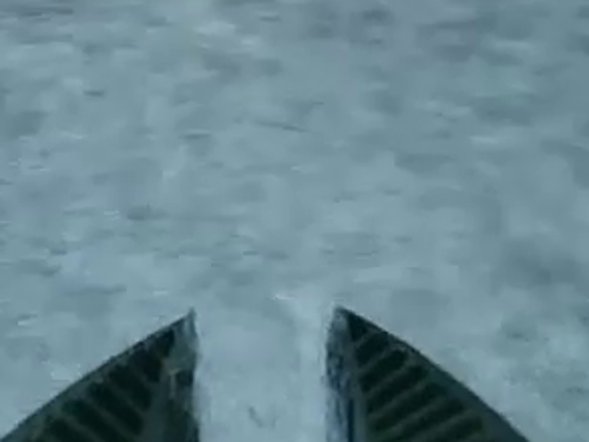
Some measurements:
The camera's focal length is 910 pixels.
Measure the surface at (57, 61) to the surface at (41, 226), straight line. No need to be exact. Roughly 39 mm.
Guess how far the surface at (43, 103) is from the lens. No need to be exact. Roughly 210 mm.
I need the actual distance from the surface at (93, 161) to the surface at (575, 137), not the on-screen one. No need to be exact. Roughly 106 mm.
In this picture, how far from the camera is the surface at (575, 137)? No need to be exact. Roughly 193 mm.
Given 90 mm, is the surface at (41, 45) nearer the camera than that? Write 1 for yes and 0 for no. 0
